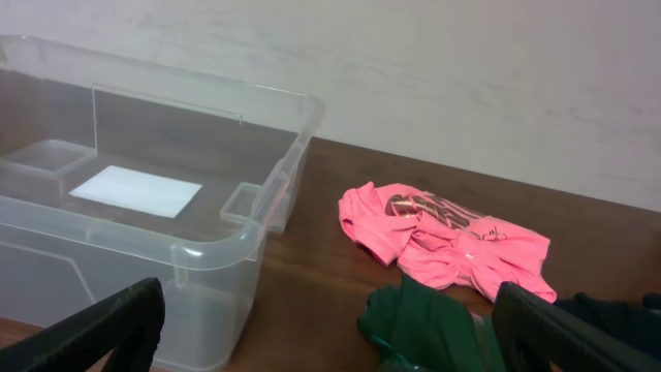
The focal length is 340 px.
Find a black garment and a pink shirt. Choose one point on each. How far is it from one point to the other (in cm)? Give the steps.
Black garment: at (625, 320), depth: about 31.2 cm
Pink shirt: at (455, 246), depth: about 34.2 cm
Difference in the image plane: about 16.1 cm
Depth difference = 34.2 - 31.2 = 3.0 cm
Total distance = sqrt(difference in the image plane^2 + depth difference^2) = sqrt(16.1^2 + 3.0^2) = 16.4 cm
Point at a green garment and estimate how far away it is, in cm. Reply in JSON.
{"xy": [420, 327], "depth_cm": 23.8}
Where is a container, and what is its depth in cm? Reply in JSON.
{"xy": [101, 110], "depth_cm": 41.1}
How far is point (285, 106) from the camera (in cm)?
38.4
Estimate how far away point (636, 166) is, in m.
0.576
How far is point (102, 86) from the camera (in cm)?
39.7
